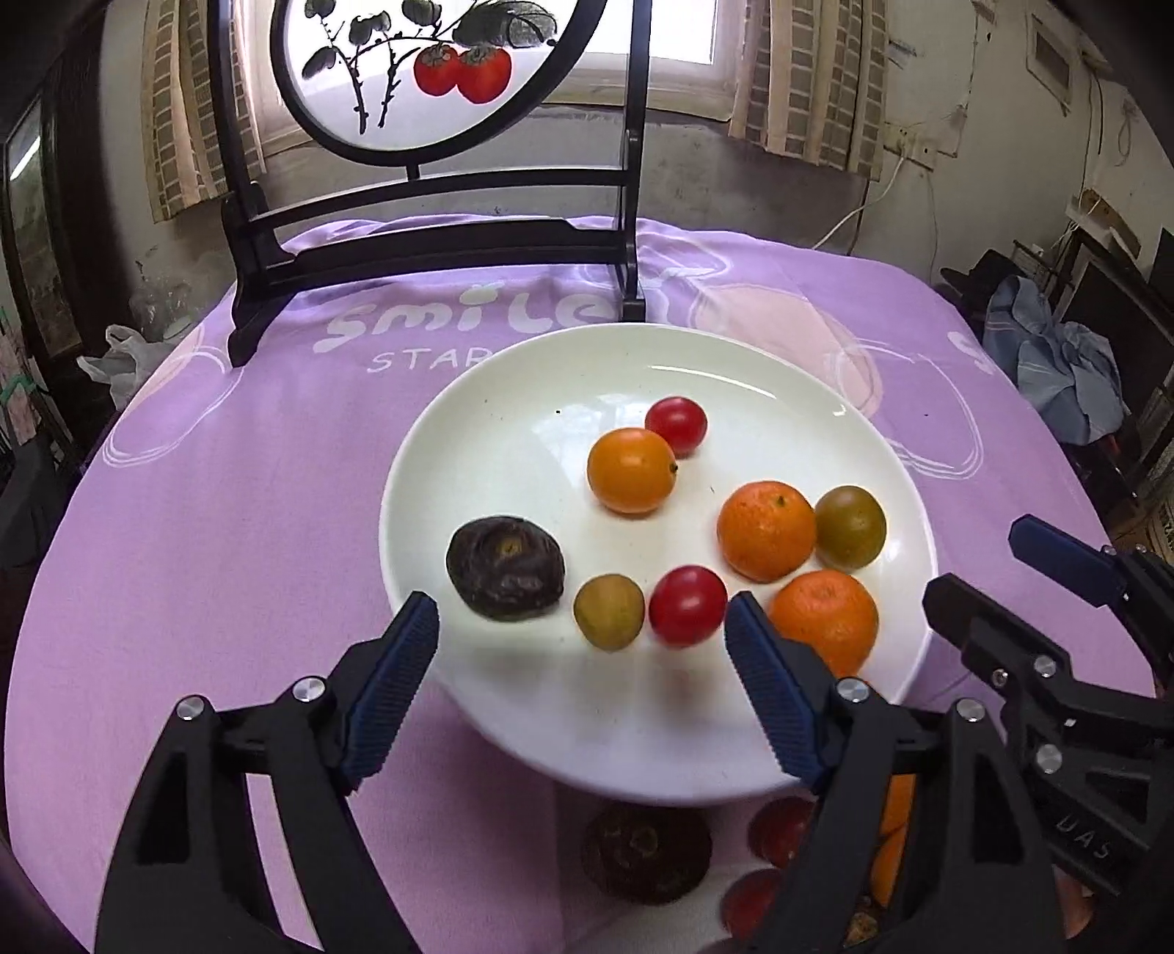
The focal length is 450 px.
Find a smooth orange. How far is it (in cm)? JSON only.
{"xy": [629, 461], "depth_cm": 18.7}
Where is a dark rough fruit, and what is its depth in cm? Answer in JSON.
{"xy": [507, 568], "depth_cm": 16.3}
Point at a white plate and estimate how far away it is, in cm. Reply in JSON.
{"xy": [642, 723], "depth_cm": 14.7}
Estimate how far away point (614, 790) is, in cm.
10.9
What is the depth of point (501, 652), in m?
0.162
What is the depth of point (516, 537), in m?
0.171
